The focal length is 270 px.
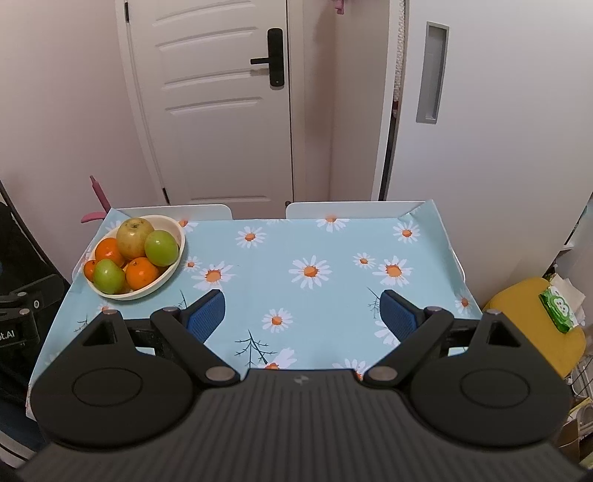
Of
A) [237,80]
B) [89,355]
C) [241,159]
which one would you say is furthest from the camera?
[241,159]

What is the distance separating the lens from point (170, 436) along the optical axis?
0.035m

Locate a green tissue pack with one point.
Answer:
[560,308]

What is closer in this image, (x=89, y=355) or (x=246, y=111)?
(x=89, y=355)

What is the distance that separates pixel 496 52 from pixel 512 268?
29.33 inches

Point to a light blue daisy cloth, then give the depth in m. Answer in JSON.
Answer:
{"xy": [315, 241], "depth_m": 0.476}

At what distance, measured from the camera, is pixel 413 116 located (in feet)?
1.508

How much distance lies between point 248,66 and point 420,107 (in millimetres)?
911

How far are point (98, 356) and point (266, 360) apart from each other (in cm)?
29.1

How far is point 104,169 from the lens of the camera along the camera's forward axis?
986 mm

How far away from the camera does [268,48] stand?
1.001 metres

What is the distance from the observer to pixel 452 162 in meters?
0.518

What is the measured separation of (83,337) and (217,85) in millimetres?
1303

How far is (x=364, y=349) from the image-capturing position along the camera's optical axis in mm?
322

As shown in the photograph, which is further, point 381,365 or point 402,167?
point 402,167

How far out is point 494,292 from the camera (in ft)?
2.805

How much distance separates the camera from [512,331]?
6.4 centimetres

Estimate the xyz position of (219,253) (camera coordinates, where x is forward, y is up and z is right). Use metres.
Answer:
(0.457, -0.045, -0.137)

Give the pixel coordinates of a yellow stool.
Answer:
(534, 323)

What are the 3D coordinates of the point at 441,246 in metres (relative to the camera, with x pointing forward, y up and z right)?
(0.416, -0.032, 0.235)

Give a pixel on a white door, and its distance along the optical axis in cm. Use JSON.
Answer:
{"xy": [215, 104], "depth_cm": 117.8}
